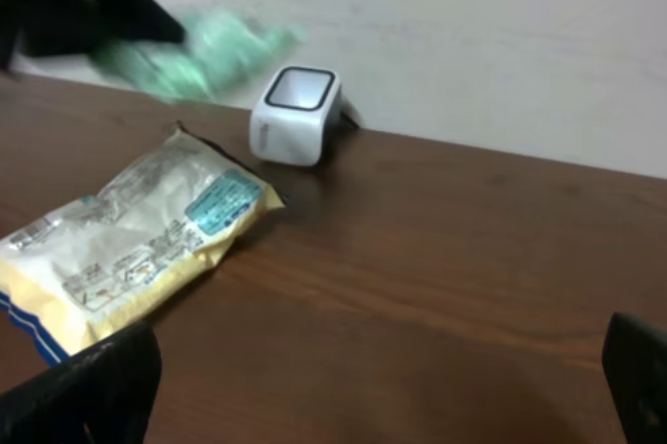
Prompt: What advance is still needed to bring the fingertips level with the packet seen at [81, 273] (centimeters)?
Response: about 16.5 cm

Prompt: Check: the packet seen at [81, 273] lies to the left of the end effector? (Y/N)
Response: Y

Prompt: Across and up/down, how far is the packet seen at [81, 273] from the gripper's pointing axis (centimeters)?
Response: left by 19.1 cm, down by 9.1 cm

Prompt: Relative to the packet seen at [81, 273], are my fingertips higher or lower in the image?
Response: lower

